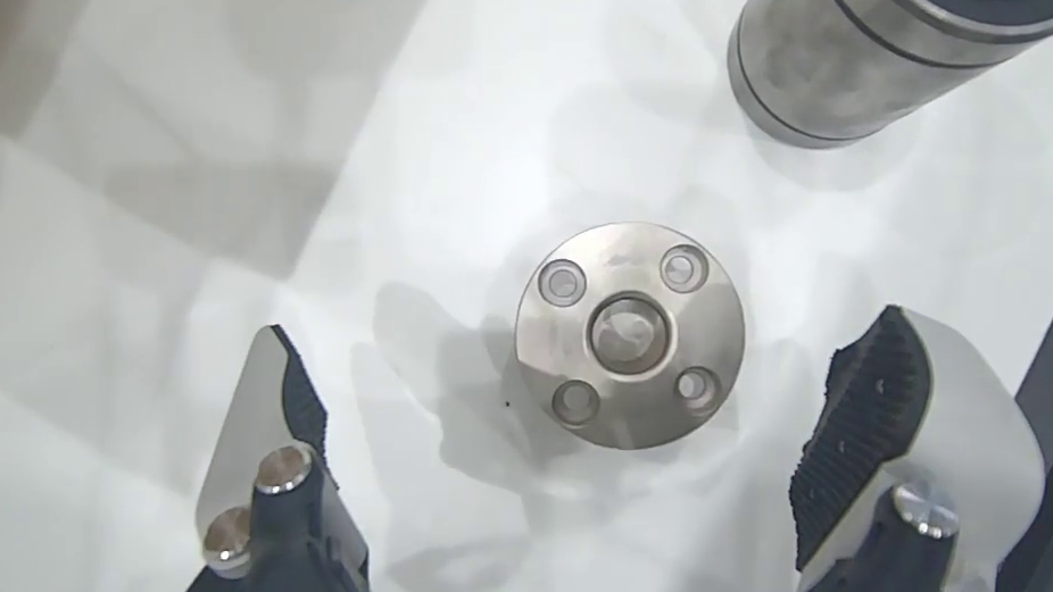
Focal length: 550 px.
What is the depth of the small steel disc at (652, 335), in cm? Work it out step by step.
True size ≈ 5.5 cm
Opposite edges: (515, 335), (744, 335)
Apparent size = 744 − 515 = 229 px
Distance = focal length × true size ÷ apparent size = 550 × 5.5 ÷ 229 = 13.2 cm
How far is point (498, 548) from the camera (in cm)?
15.7
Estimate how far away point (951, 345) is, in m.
0.087
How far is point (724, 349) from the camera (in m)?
0.129
